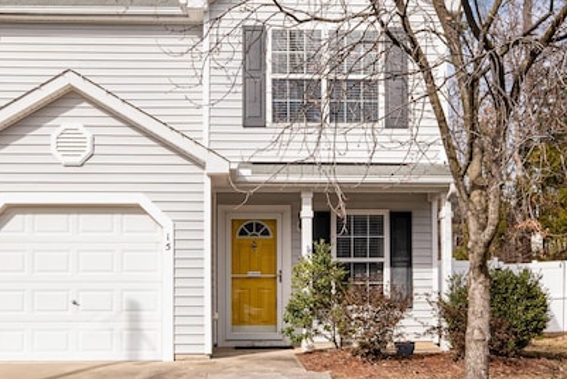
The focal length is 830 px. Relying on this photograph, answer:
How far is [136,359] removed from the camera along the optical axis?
11555 millimetres

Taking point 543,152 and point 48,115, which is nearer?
point 543,152

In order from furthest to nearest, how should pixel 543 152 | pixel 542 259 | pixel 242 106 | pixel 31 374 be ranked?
pixel 542 259 → pixel 242 106 → pixel 31 374 → pixel 543 152

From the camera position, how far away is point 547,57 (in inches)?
316

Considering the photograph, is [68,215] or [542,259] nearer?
[68,215]

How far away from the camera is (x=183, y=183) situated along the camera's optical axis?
38.4 feet

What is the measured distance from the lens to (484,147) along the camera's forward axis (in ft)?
25.4

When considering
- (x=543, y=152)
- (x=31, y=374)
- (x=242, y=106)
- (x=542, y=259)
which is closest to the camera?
(x=543, y=152)

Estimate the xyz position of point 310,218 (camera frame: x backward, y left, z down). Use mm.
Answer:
(-12739, -410, 442)

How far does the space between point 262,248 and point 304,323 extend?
6.62 ft

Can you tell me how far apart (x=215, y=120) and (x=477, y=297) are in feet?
20.8

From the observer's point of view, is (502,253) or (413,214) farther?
(502,253)

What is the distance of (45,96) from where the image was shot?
1128 cm

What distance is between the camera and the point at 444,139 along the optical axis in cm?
800

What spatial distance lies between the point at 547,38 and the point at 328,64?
2.05 meters

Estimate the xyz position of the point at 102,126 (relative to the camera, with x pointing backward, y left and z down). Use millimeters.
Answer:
(-11570, 2531, -880)

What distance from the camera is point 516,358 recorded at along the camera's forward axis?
1152 centimetres

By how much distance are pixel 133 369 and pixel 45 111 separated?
373 cm

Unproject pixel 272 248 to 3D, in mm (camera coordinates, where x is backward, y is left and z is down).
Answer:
(-13705, 187, 963)

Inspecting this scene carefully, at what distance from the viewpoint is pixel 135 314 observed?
11635 millimetres

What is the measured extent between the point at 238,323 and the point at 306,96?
650cm

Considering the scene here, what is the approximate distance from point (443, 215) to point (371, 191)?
1219 millimetres

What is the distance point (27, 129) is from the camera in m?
11.5
